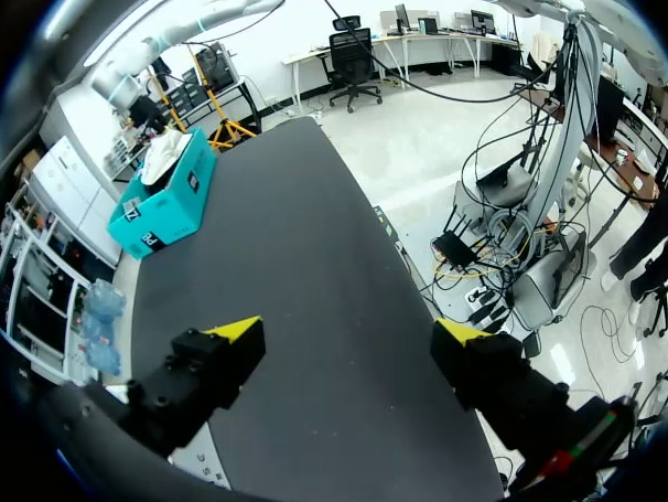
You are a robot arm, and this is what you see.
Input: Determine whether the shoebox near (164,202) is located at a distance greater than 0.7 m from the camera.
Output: Nope.
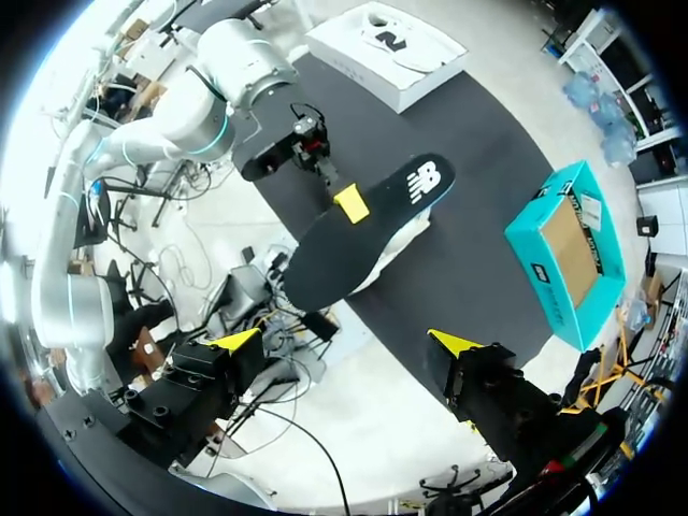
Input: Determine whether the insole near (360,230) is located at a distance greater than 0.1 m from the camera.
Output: Yep.
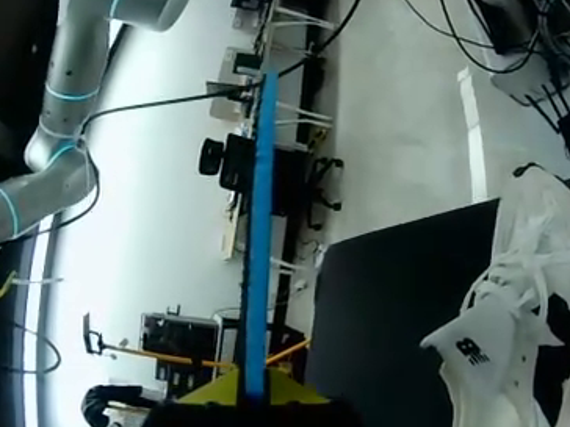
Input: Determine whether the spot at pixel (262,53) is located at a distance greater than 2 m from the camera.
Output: Yep.
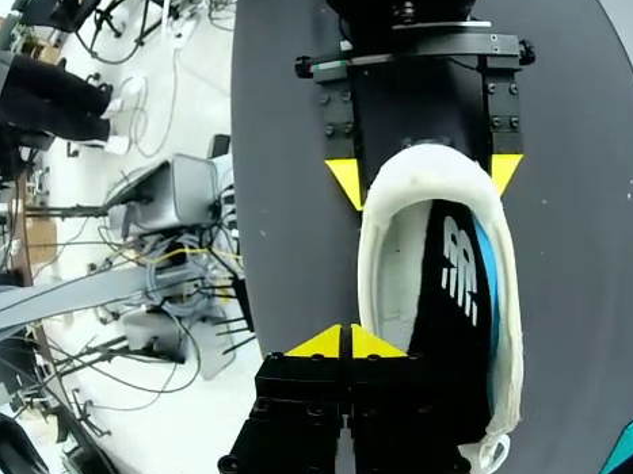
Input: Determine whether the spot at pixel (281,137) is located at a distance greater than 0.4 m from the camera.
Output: Nope.
